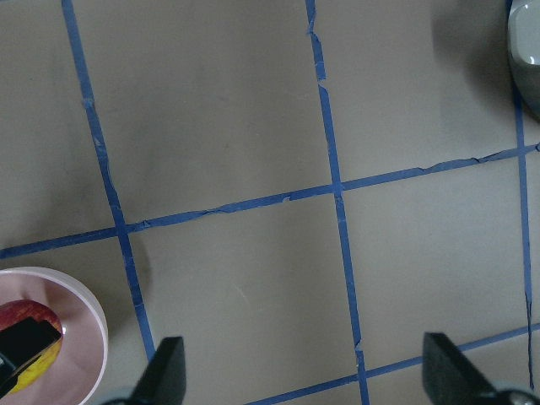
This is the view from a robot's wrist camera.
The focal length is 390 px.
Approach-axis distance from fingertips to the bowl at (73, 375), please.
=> Still 22.9 cm.
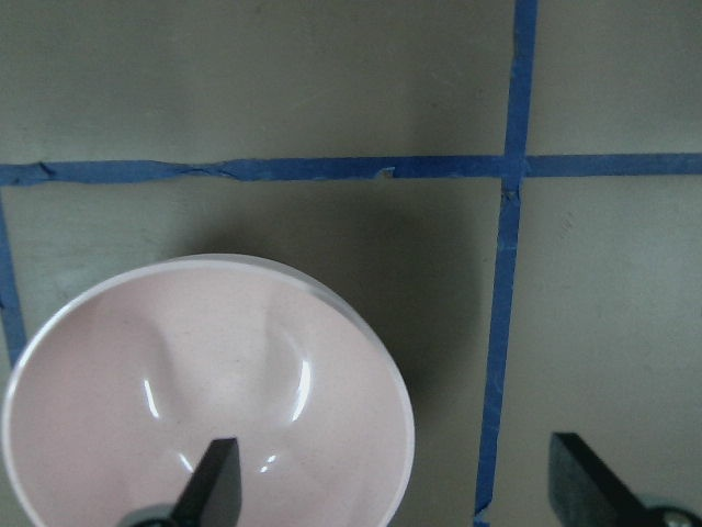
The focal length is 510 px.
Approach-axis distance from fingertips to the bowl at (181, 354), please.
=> Still 9.1 cm.
